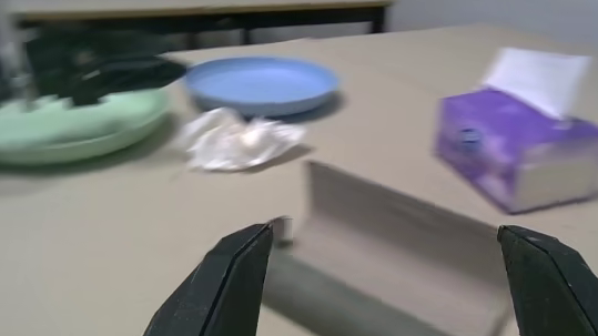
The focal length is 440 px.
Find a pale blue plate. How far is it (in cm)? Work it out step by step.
Pixel: (259, 85)
Endpoints: (188, 87), (336, 87)
Apparent size = 336 - 188 = 148 px
Physical size ~ 17.8 cm
Depth = focal length * physical size / apparent size = 440 * 17.8 / 148 = 52.9 cm
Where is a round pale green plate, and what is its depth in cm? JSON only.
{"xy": [78, 132], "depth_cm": 41.1}
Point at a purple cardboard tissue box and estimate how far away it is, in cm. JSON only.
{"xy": [529, 160], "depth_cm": 33.5}
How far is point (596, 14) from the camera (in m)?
1.262
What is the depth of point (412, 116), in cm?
52.8
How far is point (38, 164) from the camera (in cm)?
35.5
